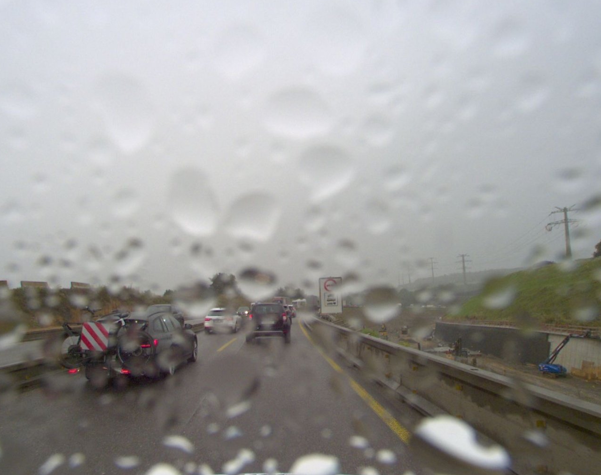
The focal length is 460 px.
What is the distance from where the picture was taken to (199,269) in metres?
24.0

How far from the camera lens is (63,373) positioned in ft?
23.9

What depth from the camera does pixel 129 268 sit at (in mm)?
7937

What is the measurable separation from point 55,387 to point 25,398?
1.59 ft

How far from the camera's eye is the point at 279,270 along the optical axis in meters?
25.5

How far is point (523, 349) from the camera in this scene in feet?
263

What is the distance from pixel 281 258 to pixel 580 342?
181 feet

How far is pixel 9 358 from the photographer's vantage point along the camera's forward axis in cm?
689

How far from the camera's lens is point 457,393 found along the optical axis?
5008 millimetres

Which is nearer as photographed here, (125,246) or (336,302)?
(125,246)

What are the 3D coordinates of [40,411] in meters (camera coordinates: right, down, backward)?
(-4.33, 2.81, -6.87)

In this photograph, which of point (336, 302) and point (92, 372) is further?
point (336, 302)

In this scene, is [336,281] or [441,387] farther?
[336,281]

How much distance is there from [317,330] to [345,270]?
5.35 m

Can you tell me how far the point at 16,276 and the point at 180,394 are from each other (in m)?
3.38

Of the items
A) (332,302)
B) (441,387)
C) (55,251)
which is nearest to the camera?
(441,387)

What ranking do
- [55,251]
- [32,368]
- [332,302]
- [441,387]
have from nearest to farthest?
1. [441,387]
2. [32,368]
3. [55,251]
4. [332,302]

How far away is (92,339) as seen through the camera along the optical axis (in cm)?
749

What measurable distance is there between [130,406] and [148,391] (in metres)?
0.39

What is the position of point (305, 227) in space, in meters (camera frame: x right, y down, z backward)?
(0.11, -0.47, -25.64)

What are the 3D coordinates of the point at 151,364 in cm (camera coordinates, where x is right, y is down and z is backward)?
(-272, 225, -778)

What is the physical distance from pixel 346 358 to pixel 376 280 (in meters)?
4.47

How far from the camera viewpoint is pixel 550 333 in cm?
7145
